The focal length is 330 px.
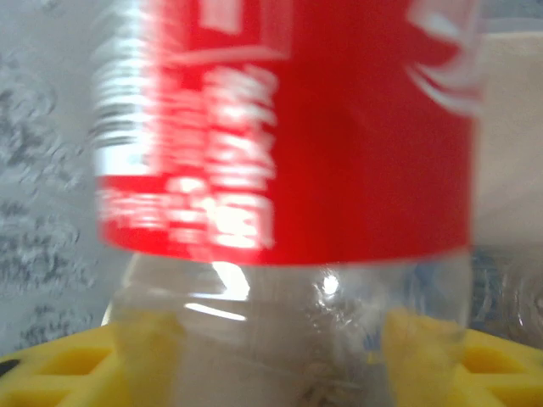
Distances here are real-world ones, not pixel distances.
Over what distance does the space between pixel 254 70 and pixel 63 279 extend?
20.3cm

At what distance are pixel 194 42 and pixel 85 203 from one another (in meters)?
0.14

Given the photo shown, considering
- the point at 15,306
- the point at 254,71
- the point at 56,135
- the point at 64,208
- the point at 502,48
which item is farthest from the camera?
the point at 15,306

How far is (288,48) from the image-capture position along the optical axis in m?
0.08

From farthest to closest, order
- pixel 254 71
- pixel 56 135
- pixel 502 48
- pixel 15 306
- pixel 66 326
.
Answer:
1. pixel 66 326
2. pixel 15 306
3. pixel 56 135
4. pixel 502 48
5. pixel 254 71

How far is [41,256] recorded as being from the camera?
7.66 inches

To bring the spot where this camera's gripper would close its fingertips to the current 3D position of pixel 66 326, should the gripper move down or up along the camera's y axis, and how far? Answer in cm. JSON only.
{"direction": "down", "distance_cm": 5.3}

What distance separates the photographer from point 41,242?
18.9 cm

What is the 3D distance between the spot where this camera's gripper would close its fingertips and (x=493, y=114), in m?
0.14

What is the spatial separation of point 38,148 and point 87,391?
0.14 m

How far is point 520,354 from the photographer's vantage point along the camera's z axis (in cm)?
6.4

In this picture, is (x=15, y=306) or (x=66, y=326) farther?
(x=66, y=326)

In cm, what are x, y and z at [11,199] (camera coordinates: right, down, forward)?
(-13.3, -0.2, 16.6)

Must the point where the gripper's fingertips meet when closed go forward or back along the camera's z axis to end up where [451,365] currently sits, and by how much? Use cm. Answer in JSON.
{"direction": "back", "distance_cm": 3.1}

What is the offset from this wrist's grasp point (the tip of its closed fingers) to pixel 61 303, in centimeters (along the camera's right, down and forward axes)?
(-14.8, 3.3, 13.2)

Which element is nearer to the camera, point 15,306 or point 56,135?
point 56,135

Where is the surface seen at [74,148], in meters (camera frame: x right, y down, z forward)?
(-0.102, -0.028, 0.167)

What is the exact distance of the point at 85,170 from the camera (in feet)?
0.58

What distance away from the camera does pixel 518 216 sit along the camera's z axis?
18.4 cm

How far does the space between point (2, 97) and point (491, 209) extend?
0.824 feet

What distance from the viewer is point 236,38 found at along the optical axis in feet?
0.27

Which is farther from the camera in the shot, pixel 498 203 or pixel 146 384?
pixel 498 203

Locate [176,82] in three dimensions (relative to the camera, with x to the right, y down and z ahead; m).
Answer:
(-0.027, -0.032, 0.089)

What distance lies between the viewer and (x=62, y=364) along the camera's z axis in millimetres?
67

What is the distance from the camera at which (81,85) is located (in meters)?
0.15
